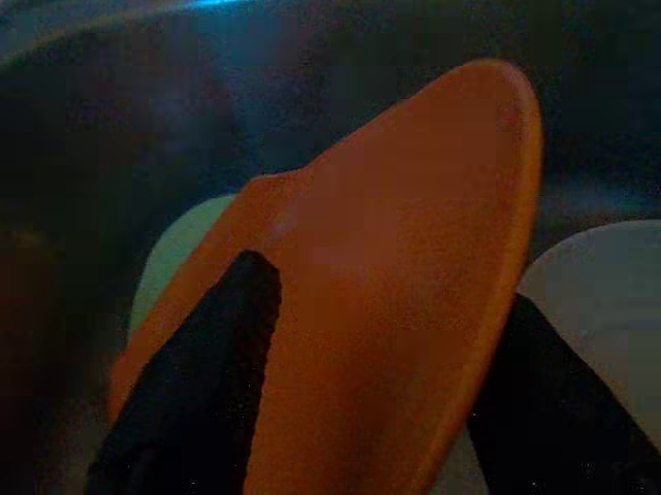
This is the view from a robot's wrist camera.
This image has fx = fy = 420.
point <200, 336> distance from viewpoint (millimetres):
69
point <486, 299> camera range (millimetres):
68
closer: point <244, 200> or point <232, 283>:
point <232, 283>
